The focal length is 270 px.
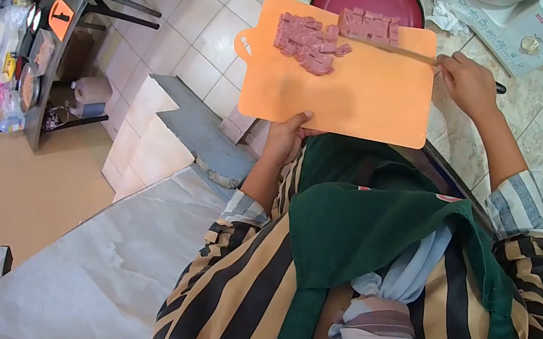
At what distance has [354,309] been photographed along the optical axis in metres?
0.143

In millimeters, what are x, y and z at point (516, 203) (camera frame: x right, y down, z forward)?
(322, 46, 238)

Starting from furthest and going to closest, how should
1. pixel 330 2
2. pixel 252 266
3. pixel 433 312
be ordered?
pixel 330 2
pixel 252 266
pixel 433 312

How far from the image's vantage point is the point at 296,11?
42.0 centimetres

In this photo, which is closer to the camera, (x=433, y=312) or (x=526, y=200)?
(x=433, y=312)

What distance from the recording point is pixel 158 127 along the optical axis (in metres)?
0.992

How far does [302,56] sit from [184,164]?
2.348ft

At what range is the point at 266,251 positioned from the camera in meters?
0.235

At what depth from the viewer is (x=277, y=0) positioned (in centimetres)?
40.7

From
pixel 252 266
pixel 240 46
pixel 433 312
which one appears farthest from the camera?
pixel 240 46

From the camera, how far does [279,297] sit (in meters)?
0.190

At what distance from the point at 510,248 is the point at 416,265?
0.642 feet

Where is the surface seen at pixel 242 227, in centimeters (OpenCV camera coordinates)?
(-4.8, 9.2, 41.5)

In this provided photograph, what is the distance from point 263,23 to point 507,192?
465 mm

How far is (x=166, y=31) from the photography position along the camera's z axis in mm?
1395

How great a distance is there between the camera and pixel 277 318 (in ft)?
0.572

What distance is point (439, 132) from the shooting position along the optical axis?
459mm

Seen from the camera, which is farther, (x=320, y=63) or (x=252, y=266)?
(x=320, y=63)

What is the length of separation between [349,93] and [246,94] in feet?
0.593

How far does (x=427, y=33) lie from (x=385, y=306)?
0.475m

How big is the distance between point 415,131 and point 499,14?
303 mm

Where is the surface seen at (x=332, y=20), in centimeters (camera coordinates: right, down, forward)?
(10.4, -28.6, 43.9)
